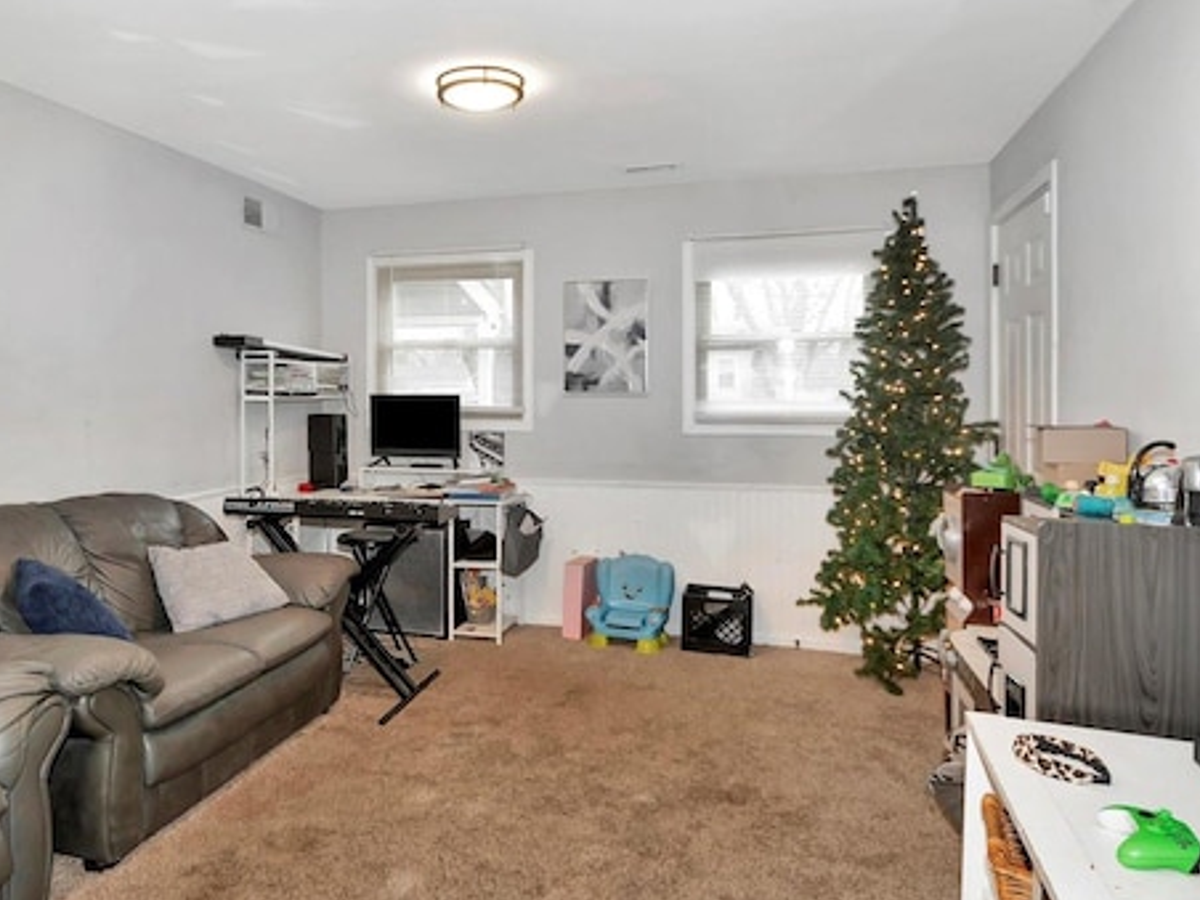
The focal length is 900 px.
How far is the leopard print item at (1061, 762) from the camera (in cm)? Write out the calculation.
Edges: (1011, 746), (1110, 773)
True size ≈ 19.6 cm
Apparent size = √((1110 - 1011)² + (773 - 746)²) = 103 px
Distance = focal length × true size / apparent size = 900 × 19.6 / 103 = 171.3 cm
